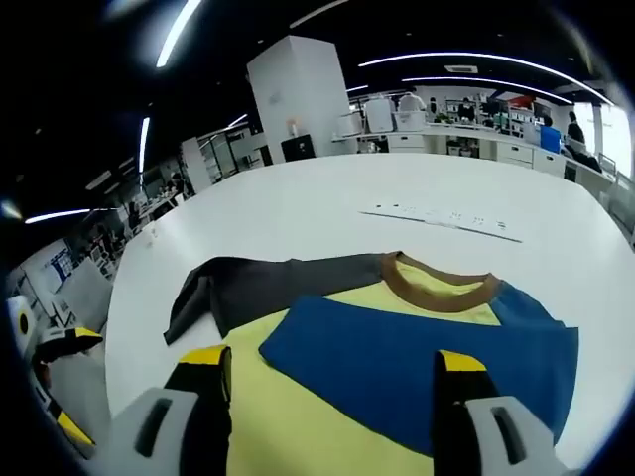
What's the difference between how far point (x=206, y=145) is and how far the thin pale strip @ (x=446, y=218) is from the camera, in centimetres? Answer: 419
What is the true 3D distance from the white pillar @ (x=298, y=99) to the thin pale strip @ (x=446, y=218), in centimetres? Answer: 277
I'm trying to figure out if the white pillar @ (x=298, y=99) or point (x=324, y=358) is closer to the camera. Which? Answer: point (x=324, y=358)
What's the depth of point (x=308, y=402) in this frame, in centimetres? Answer: 13
am i right that point (x=214, y=188) is further from camera than point (x=399, y=89)
Write 1 for yes and 0 for no. Answer: 0
Which of point (x=282, y=384) and point (x=397, y=162) is the camera farther from? Answer: point (x=397, y=162)
How far is point (x=206, y=145) away from point (x=397, y=162), in centimetres? Answer: 590
